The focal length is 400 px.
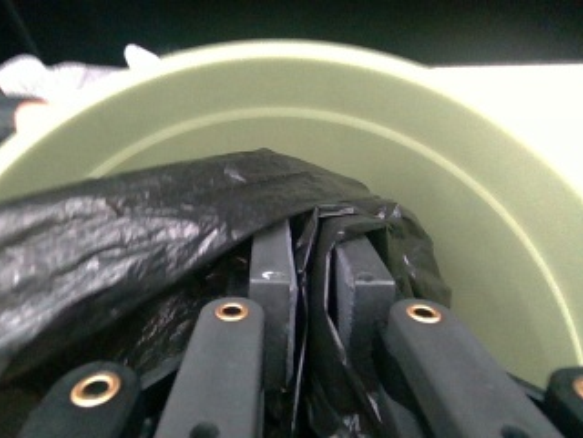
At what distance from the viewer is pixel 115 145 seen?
0.161m

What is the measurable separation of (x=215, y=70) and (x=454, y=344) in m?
0.136

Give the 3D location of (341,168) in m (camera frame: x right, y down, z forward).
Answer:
(0.023, -0.024, 0.191)

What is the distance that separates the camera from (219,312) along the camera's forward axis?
71mm

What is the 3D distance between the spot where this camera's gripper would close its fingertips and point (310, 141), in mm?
86

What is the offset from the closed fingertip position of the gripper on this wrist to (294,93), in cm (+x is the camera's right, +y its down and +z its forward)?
(0.0, -6.1, 6.1)

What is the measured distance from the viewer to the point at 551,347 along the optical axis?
0.139m

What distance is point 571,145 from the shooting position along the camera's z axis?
426mm

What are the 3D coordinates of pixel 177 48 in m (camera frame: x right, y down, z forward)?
(-0.317, -0.473, 1.077)

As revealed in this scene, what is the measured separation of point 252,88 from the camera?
0.169 meters

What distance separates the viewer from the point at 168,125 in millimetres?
169

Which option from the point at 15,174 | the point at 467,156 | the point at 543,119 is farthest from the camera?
the point at 543,119

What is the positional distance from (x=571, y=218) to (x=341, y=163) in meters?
0.091

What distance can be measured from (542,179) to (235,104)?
12.2 centimetres

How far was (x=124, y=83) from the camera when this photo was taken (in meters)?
0.149

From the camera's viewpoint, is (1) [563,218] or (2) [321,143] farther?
(2) [321,143]

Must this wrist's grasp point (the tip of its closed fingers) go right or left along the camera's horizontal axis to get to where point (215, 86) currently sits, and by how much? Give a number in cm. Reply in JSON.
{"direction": "left", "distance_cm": 3.3}

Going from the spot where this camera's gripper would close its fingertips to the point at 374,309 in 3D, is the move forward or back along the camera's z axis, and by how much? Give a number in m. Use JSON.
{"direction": "back", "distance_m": 0.036}

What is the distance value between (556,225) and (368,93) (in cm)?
8.5

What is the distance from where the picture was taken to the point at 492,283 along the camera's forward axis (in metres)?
0.169

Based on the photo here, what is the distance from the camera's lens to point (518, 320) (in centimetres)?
15.9

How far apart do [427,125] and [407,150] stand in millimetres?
14

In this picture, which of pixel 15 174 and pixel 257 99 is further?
pixel 257 99

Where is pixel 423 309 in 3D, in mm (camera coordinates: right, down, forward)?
(24, 16, 74)

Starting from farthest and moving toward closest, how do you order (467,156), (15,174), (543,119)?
(543,119) → (467,156) → (15,174)

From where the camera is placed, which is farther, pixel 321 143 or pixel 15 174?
pixel 321 143

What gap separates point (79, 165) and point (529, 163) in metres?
0.171
